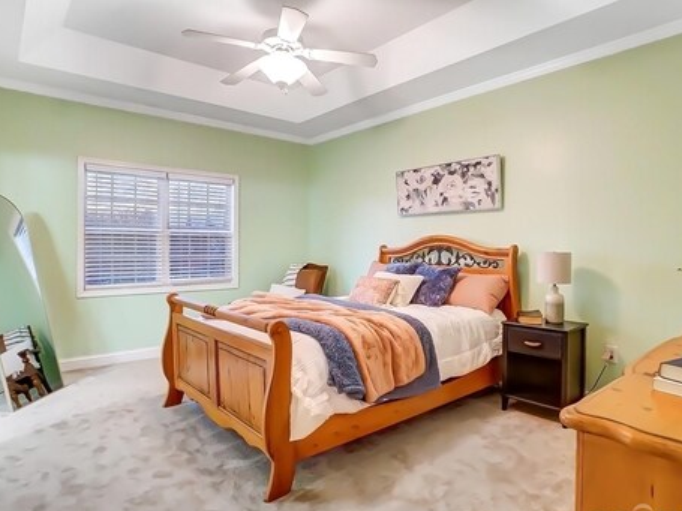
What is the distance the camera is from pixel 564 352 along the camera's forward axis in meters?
2.92

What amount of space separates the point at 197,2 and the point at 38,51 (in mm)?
1458

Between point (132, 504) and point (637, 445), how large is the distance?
2.22m

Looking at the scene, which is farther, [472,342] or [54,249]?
[54,249]

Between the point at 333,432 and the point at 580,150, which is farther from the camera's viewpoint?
the point at 580,150

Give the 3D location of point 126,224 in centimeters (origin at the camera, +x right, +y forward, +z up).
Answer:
(-220, 478, 33)

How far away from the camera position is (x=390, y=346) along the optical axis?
2632 mm

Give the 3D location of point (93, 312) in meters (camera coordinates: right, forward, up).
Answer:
(-2.42, 4.58, -0.56)

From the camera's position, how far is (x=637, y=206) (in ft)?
9.70

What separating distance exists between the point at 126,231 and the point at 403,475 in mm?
3790

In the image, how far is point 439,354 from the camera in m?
2.97

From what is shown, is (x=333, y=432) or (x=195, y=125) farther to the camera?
(x=195, y=125)

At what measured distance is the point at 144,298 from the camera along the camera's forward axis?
4876 millimetres

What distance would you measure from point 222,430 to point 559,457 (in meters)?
2.07

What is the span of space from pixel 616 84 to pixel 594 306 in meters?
1.64

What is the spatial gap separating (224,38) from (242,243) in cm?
310

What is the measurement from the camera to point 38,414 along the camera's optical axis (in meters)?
3.38

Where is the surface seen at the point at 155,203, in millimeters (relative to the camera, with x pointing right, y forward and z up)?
(-1983, 4934, 568)

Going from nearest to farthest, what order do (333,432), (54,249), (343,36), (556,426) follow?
(333,432) < (556,426) < (343,36) < (54,249)

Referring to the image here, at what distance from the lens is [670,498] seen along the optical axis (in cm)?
79

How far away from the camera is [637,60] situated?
295 centimetres

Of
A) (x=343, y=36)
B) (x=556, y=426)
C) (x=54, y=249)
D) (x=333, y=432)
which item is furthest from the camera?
(x=54, y=249)

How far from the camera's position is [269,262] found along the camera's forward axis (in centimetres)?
576
